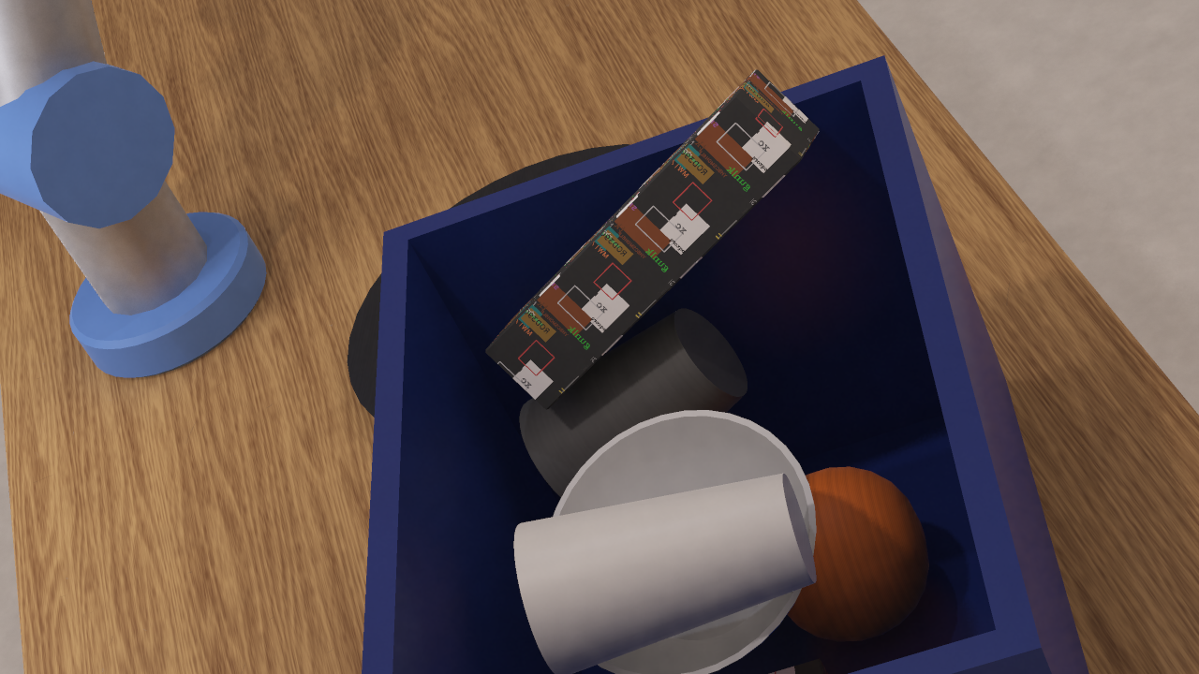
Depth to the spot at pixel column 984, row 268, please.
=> 50.3 inches
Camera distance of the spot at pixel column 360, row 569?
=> 50.8 inches
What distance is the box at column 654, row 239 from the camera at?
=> 40.9 inches
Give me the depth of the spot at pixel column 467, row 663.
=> 38.8 inches
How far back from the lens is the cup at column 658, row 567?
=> 36.5 inches
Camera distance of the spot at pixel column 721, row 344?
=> 44.0 inches
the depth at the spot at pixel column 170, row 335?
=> 58.7 inches
